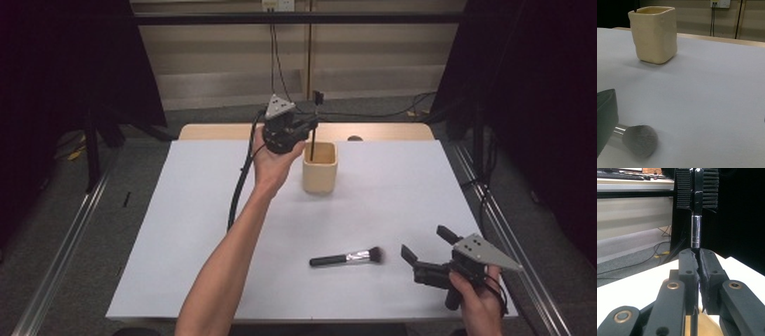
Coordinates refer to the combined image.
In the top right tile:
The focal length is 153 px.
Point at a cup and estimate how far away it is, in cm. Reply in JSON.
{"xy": [654, 33], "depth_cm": 29.9}
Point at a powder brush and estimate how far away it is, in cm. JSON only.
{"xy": [637, 139], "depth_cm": 15.9}
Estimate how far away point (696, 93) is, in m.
0.258
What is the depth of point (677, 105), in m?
0.237
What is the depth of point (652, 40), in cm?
30.9
